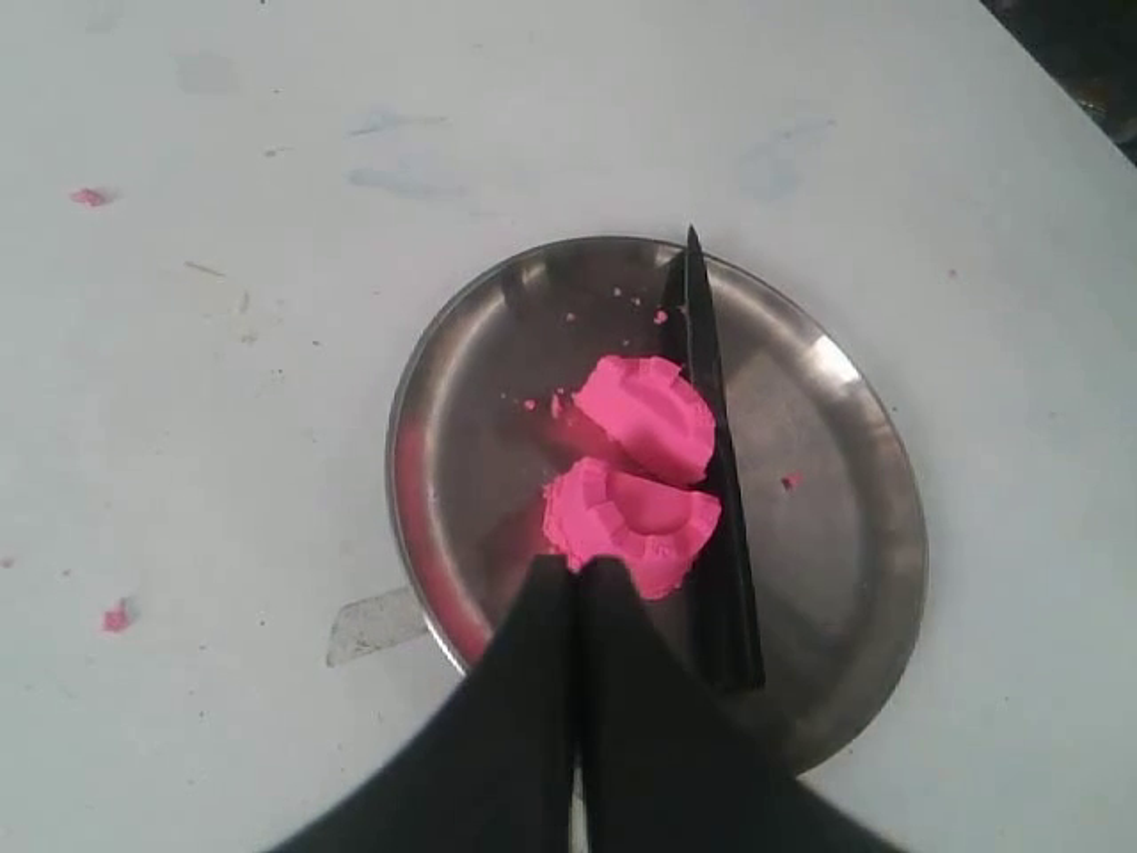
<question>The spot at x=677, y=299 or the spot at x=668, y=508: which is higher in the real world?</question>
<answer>the spot at x=668, y=508</answer>
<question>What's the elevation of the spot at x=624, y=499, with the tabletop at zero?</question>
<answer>about 3 cm</answer>
